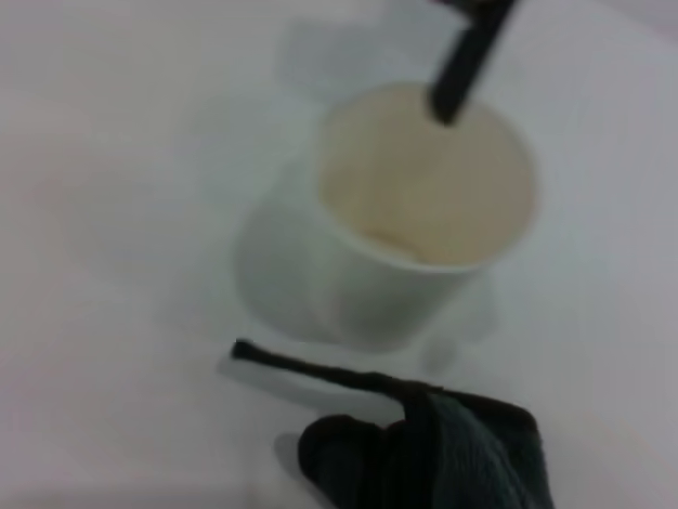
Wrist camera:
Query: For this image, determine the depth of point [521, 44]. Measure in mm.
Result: 349 millimetres
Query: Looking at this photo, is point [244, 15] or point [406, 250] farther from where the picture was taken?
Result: point [244, 15]
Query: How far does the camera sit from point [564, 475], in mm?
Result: 236 millimetres
